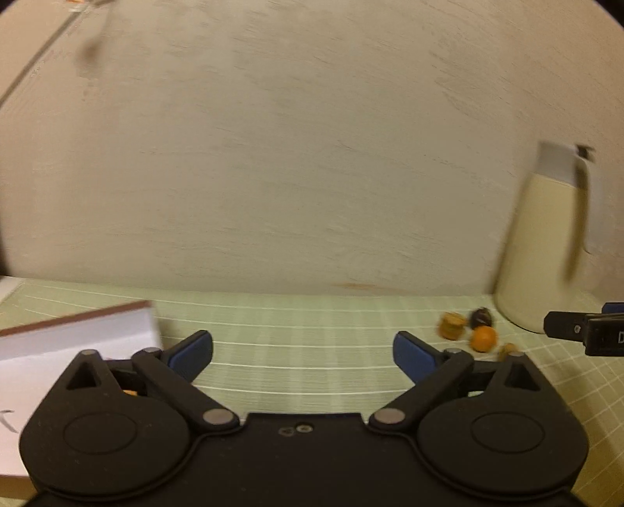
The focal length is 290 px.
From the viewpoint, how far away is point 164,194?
1.203 feet

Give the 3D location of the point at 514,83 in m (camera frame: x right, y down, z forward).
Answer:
(0.324, -0.281, 0.298)

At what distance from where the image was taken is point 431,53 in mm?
292

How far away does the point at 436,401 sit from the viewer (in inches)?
2.65

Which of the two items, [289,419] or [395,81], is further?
[395,81]

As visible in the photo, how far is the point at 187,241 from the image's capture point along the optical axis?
395 millimetres

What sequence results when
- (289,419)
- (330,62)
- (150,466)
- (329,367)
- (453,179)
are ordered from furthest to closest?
1. (453,179)
2. (330,62)
3. (329,367)
4. (289,419)
5. (150,466)

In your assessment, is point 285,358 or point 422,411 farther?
point 285,358

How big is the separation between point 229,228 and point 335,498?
379 mm

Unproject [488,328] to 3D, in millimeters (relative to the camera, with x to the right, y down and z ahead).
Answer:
(216, 76, 291)

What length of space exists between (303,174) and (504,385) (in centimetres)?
33.9

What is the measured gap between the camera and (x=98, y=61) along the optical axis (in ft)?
0.893

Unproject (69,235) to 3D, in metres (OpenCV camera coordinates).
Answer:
(-0.413, -0.050, 0.380)

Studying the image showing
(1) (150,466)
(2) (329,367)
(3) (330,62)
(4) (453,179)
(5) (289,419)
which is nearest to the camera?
(1) (150,466)

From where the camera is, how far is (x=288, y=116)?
1.092 feet

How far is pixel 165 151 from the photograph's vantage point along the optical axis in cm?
34.3

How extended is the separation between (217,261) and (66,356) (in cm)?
25.1

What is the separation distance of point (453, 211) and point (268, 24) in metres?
0.368

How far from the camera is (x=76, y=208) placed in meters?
0.364

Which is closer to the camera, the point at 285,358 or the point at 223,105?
the point at 285,358

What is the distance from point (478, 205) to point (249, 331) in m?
0.371

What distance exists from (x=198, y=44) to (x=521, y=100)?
482 mm

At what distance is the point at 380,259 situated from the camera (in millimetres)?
412
